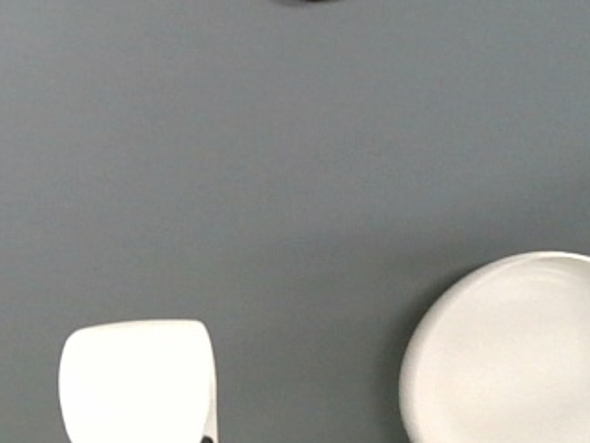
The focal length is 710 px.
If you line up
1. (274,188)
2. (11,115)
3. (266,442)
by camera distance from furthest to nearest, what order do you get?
(266,442)
(274,188)
(11,115)

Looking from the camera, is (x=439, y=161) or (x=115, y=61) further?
(x=439, y=161)

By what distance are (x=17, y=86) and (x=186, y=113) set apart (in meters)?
0.119

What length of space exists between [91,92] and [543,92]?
324mm

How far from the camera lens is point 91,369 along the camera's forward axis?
14.4 centimetres

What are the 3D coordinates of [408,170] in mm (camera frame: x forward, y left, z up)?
(535, -81, 37)

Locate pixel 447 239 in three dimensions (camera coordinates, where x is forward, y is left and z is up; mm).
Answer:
(551, -111, -14)

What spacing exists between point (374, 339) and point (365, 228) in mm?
88

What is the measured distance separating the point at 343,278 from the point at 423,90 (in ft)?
0.484

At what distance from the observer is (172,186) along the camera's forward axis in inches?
19.80

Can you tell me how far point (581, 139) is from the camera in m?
0.556

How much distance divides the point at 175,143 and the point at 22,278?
0.490ft

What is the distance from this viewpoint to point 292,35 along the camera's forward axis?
50.0 centimetres

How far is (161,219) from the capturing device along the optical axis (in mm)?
506

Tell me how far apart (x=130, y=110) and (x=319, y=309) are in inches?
8.03

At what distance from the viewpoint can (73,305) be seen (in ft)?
1.657

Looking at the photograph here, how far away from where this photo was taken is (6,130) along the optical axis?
47.3 centimetres

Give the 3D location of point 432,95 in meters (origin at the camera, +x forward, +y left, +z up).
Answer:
(0.528, -0.096, 0.090)

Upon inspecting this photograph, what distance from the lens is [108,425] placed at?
137 millimetres

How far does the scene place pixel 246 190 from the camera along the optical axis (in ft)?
1.688

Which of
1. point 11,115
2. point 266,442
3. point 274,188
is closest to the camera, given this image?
point 11,115

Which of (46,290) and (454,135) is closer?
(46,290)
